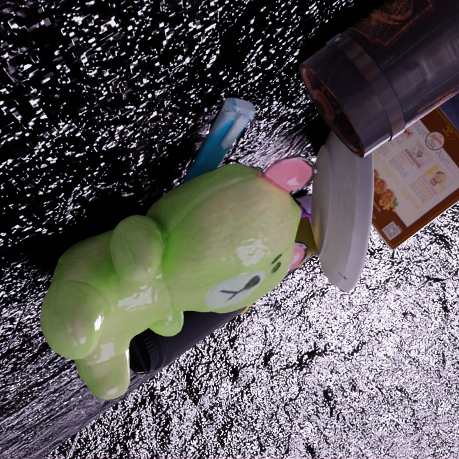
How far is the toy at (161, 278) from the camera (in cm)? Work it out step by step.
Edge pixels: (53, 350), (313, 168)
Actual span: about 22.5 cm
Span in pixels = sqrt((313 - 53)^2 + (350 - 168)^2) = 317 px
Focal length: about 580 px
Depth = focal length * actual span / span in pixels = 580 * 22.5 / 317 = 41.2 cm
